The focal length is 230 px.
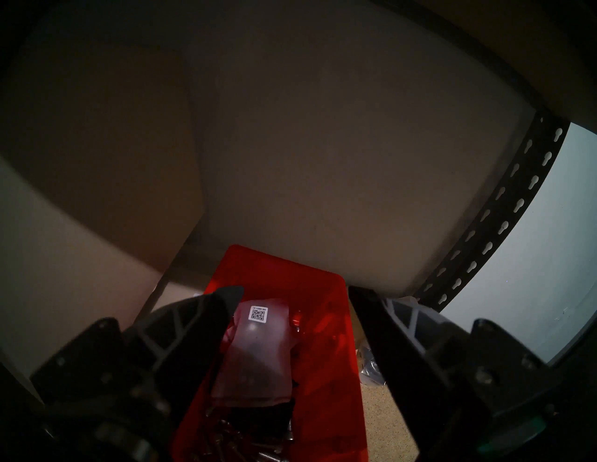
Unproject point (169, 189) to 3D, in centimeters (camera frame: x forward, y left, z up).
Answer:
(19.6, 11.5, 3.6)

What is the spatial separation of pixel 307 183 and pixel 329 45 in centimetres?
15.8

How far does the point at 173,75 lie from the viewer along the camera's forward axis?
0.612 feet

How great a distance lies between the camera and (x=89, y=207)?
10.9 centimetres

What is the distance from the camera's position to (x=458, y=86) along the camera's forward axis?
0.220 metres

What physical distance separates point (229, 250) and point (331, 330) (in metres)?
0.102

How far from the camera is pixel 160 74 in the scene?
0.547 feet

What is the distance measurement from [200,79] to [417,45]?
0.240m

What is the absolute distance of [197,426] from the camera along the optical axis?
0.413 ft

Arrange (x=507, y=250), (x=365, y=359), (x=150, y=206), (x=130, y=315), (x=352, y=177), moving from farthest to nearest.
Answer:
(x=507, y=250) > (x=352, y=177) > (x=365, y=359) > (x=150, y=206) > (x=130, y=315)

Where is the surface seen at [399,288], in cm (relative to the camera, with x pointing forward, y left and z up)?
(39.6, -18.4, -10.6)

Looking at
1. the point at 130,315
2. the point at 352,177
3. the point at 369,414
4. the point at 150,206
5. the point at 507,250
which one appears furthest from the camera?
the point at 507,250

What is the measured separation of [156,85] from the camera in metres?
0.163

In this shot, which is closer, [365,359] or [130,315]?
[130,315]

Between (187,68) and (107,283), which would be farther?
(187,68)

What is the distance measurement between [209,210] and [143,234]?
175 mm

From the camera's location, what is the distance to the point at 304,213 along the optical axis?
327mm

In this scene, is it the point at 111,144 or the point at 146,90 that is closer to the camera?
the point at 111,144

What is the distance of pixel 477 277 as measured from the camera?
1.255 feet

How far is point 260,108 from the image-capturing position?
0.252m

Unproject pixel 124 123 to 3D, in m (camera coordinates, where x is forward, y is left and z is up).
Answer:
(0.133, 0.116, 0.071)

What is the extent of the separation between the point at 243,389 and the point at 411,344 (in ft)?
0.356

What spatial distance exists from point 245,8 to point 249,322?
11.91 inches
